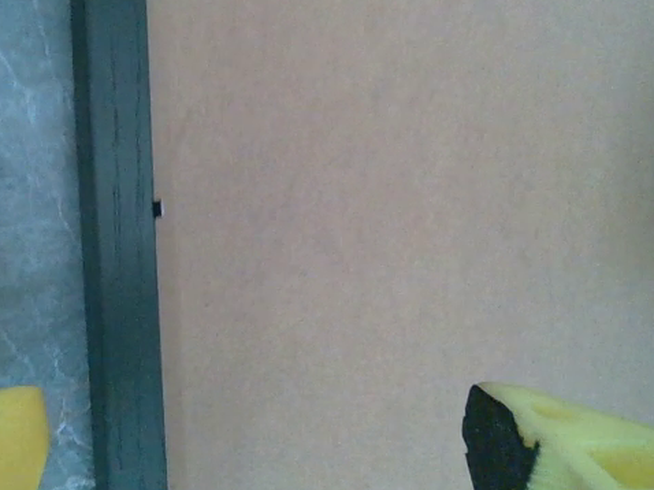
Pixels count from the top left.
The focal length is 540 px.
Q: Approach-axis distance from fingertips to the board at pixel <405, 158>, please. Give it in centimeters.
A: About 11.1 centimeters.
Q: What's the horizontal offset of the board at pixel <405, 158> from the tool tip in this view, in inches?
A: Approximately 2.1 inches to the right.
